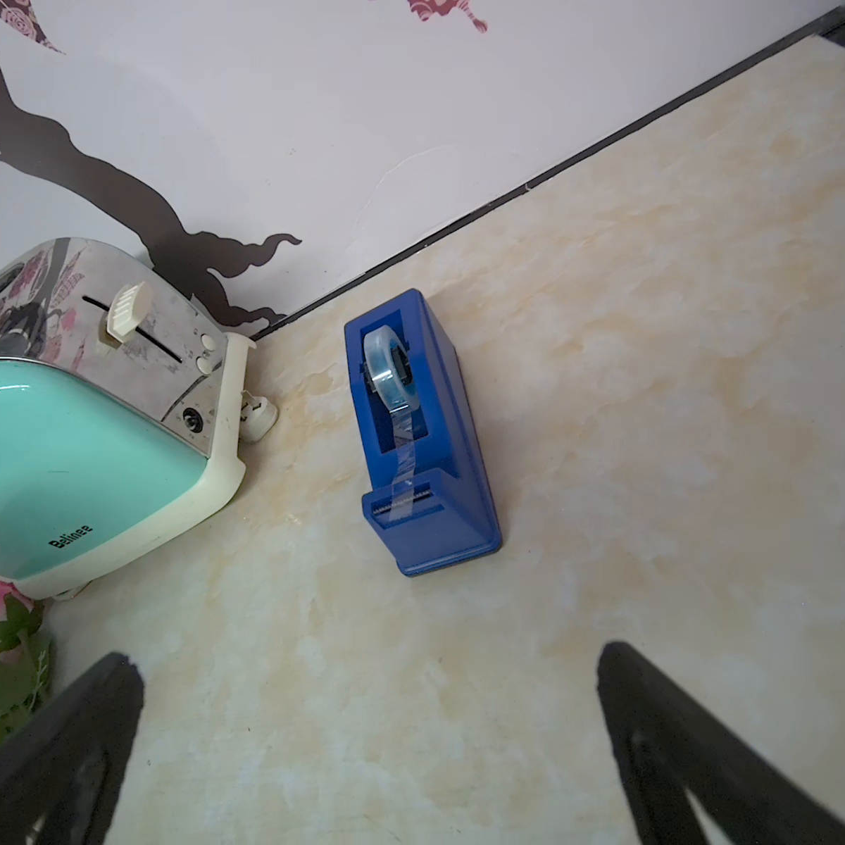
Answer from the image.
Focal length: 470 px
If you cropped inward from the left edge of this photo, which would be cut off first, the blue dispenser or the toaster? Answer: the toaster
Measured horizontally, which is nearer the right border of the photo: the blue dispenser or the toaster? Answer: the blue dispenser
